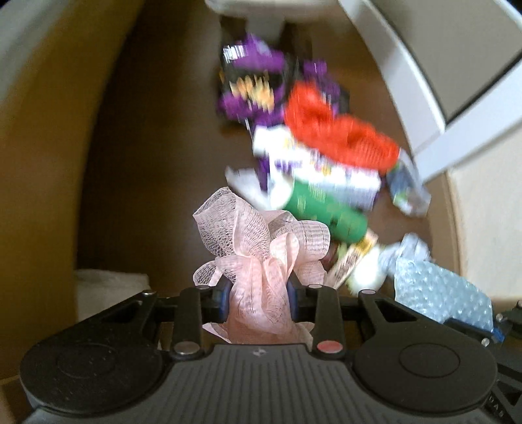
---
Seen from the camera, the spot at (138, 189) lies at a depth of 314 millimeters.
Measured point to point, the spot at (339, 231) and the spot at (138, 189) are 282 millimeters apart.
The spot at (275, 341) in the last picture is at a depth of 116 millimeters.
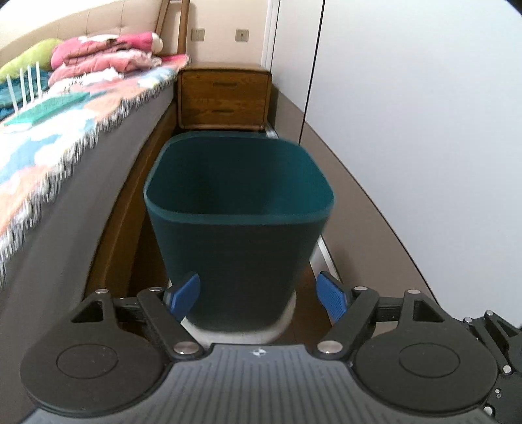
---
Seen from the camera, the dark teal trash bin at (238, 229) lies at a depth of 222 millimeters.
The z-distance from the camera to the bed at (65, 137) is 296 millimeters.
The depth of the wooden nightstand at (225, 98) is 1109 millimeters.
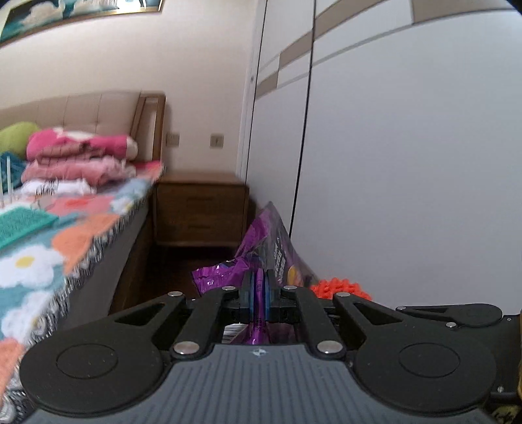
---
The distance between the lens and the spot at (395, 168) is 365 millimeters.
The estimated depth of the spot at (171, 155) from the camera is 1339 millimeters.
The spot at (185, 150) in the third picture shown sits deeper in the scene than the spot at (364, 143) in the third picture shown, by 916 millimeters.
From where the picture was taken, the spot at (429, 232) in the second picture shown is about 305 millimeters away.
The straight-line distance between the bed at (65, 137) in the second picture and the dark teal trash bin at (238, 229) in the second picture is 340 millimeters.
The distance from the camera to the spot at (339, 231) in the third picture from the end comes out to 309 millimeters.
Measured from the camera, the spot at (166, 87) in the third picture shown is 1203 millimeters away.
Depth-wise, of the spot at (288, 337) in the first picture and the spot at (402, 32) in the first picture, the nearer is the spot at (288, 337) in the first picture.
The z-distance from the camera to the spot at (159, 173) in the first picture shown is 323 millimeters.
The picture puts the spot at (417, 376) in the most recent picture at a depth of 38 millimeters.
